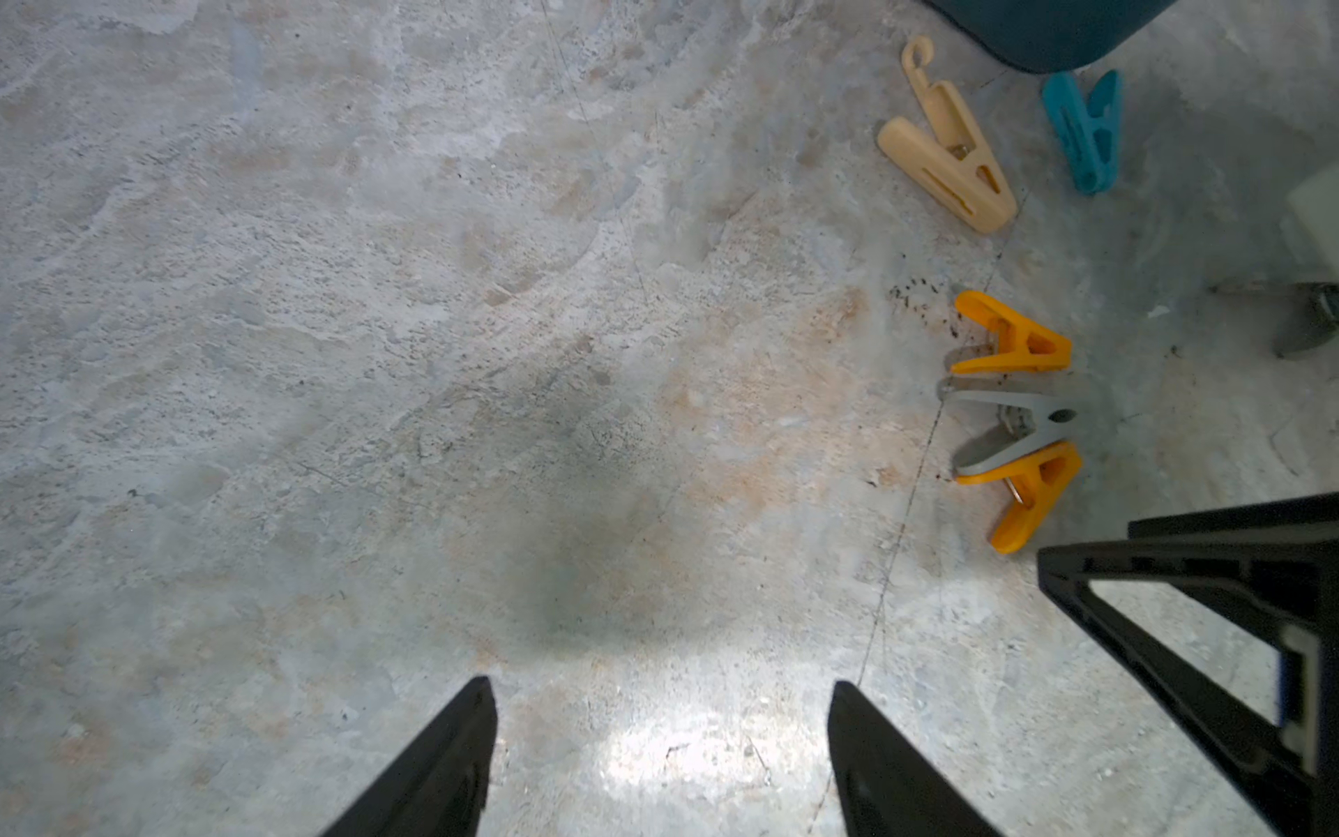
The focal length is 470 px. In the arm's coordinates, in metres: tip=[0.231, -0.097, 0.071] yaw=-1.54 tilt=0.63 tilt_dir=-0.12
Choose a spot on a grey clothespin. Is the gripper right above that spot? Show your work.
Grey clothespin: at (1034, 416)
Going straight down, the gripper lands at: (640, 615)
Offset right in the picture ~ 0.143 m
Offset up in the picture ~ 0.064 m
Picture right, in the arm's axes = (cos(yaw), sin(yaw)) = (cos(-1.54), sin(-1.54)) = (0.031, -1.000)
Picture up, in the arm's axes = (-sin(yaw), cos(yaw)) = (1.000, 0.031)
Move = offset right * picture right + offset up * picture up = 0.143 * (0.031, -1.000) + 0.064 * (1.000, 0.031) = (0.068, -0.141) m
New position = tip + move = (0.231, -0.097) + (0.068, -0.141) = (0.299, -0.238) m
Distance to move = sqrt(0.068**2 + (-0.141)**2) = 0.157 m
Lined up (within 0.02 m)? 0.157 >= 0.02, so no
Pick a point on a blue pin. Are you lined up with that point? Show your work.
Blue pin: at (1085, 123)
Going straight down, the gripper lands at: (640, 615)
Offset right in the picture ~ 0.182 m
Offset up in the picture ~ 0.177 m
Picture right, in the arm's axes = (cos(yaw), sin(yaw)) = (cos(-1.54), sin(-1.54)) = (0.031, -1.000)
Picture up, in the arm's axes = (-sin(yaw), cos(yaw)) = (1.000, 0.031)
Move = offset right * picture right + offset up * picture up = 0.182 * (0.031, -1.000) + 0.177 * (1.000, 0.031) = (0.183, -0.177) m
New position = tip + move = (0.231, -0.097) + (0.183, -0.177) = (0.414, -0.274) m
Distance to move = sqrt(0.183**2 + (-0.177)**2) = 0.255 m
Lined up (within 0.02 m)? 0.255 >= 0.02, so no
